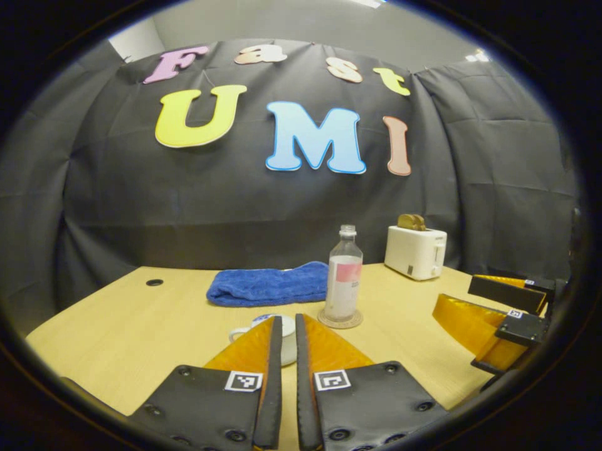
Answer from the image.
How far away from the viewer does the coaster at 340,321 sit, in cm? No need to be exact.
36

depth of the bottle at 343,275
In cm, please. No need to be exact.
35

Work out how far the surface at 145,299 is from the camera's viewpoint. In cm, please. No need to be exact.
37

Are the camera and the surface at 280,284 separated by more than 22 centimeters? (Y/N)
Y

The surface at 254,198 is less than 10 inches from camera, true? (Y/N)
N

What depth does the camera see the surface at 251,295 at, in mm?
452

